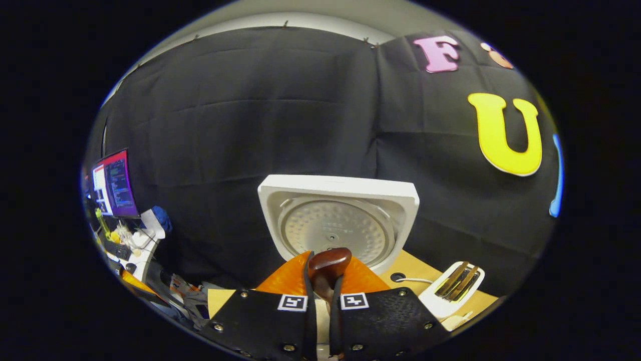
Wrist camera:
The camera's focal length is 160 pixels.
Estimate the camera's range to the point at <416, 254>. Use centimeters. 58.4 centimetres
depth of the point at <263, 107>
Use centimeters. 64.3 centimetres
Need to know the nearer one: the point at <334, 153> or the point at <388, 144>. the point at <388, 144>
